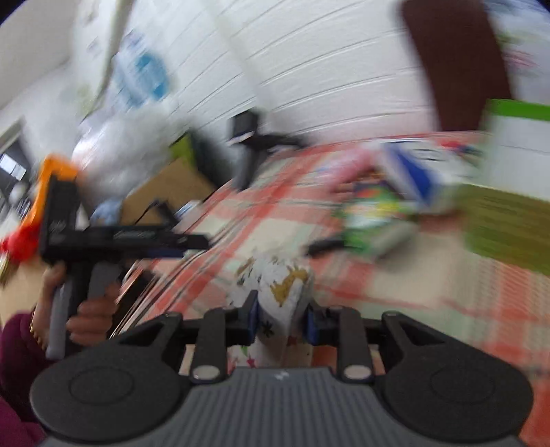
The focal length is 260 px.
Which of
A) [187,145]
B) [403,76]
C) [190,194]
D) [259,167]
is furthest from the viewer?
[187,145]

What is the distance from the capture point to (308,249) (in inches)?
11.06

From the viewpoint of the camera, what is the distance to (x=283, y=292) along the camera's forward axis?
118 mm

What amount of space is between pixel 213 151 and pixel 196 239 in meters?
0.635

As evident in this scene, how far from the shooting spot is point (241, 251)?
359 millimetres

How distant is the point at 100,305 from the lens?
7.90 inches

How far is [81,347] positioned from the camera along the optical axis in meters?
0.179

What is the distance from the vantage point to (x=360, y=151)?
1.056 ft

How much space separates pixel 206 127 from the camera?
31.50 inches

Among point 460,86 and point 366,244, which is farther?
point 460,86

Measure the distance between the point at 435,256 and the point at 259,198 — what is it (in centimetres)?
34.1

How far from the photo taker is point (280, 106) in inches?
22.73

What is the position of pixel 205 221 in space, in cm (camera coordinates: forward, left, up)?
(51.7, 16.0, 3.3)

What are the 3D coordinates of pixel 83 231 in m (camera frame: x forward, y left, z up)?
(0.185, 0.184, 0.005)

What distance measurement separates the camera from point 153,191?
2.175 ft

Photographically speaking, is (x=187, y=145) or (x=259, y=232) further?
(x=187, y=145)

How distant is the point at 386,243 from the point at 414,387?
0.175 metres

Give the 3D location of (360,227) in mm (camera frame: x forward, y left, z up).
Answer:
(227, -72, 9)

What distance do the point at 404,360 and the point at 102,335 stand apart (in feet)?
0.877

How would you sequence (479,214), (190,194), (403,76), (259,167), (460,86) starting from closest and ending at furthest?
(479,214) < (460,86) < (403,76) < (259,167) < (190,194)

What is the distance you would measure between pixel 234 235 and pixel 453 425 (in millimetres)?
394

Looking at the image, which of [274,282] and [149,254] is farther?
[149,254]

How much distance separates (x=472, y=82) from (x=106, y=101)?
1726 mm
